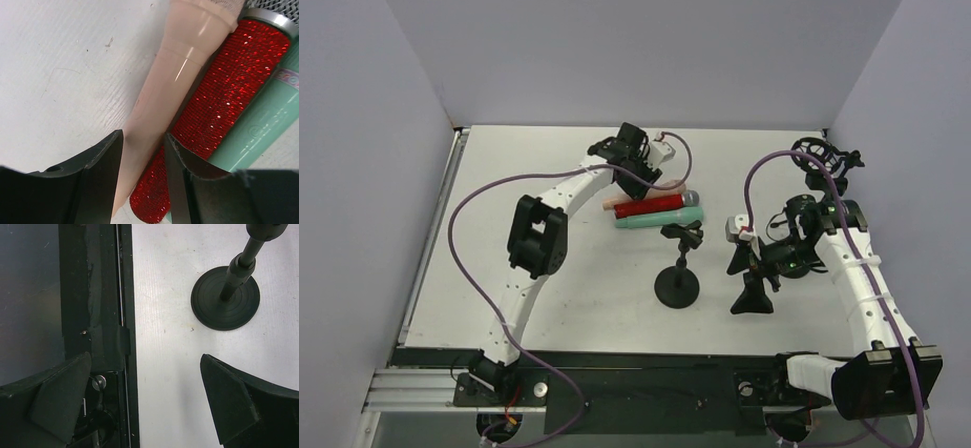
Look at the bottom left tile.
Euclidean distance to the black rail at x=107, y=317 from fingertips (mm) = 240
